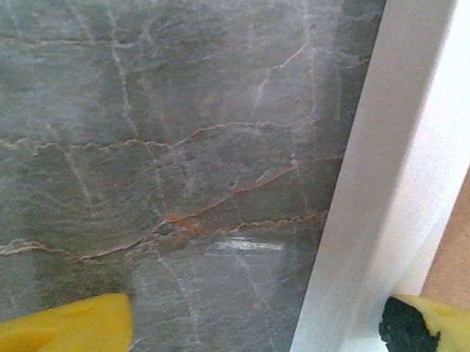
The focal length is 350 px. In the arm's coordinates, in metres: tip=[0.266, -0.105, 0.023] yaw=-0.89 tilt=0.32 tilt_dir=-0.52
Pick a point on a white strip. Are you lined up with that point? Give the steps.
White strip: at (453, 21)
Going straight down, the gripper lands at: (247, 280)
Offset right in the image ≈ 0.039 m
Offset up in the image ≈ 0.070 m
Image right, in the arm's axes = (cos(yaw), sin(yaw)) = (cos(-0.89), sin(-0.89)) = (0.629, -0.777)
Image up, in the arm's axes = (-sin(yaw), cos(yaw)) = (0.777, 0.629)
Move = offset right × image right + offset up × image up = 0.039 × (0.629, -0.777) + 0.070 × (0.777, 0.629) = (0.079, 0.014) m
New position = tip + move = (0.266, -0.105) + (0.079, 0.014) = (0.345, -0.091) m
Distance to move = √(0.079² + 0.014²) = 0.080 m
Lined up (within 0.02 m)? 0.080 ≥ 0.02, so no
